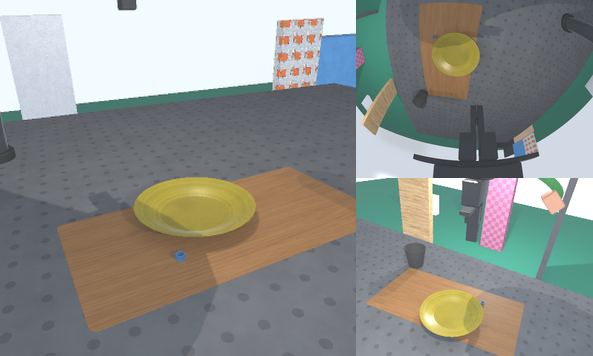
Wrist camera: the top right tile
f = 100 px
Question: How far apart are the fingertips and the cup in m?
Answer: Distance from the fingertips to the cup: 0.431 m.

Question: The plate right of the gripper? (Y/N)
Answer: N

Question: How far am I from the nut, measured at the fingertips in m?
Answer: The straight-line distance between the gripper tips and the nut is 0.331 m.

